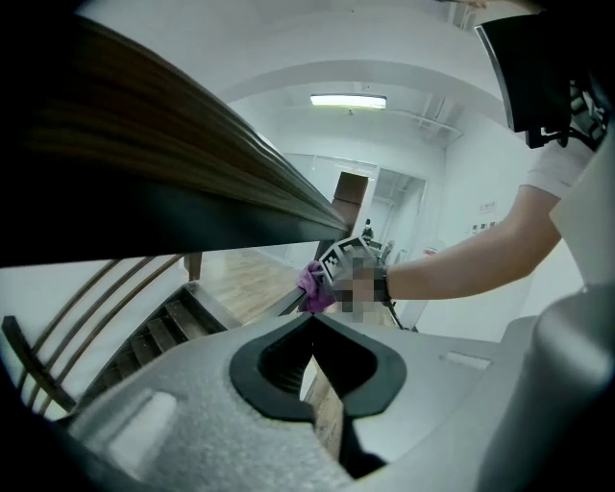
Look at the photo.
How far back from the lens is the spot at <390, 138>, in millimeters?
Depth: 2050 millimeters.
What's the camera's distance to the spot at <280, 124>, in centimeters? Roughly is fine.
Its depth is about 279 centimeters.
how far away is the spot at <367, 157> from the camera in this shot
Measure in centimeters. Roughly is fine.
That's 225 centimeters.
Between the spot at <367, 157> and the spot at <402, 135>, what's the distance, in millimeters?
Close to 781 millimeters.
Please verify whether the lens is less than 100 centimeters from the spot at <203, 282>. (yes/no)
no
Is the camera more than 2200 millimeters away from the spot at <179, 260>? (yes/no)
no
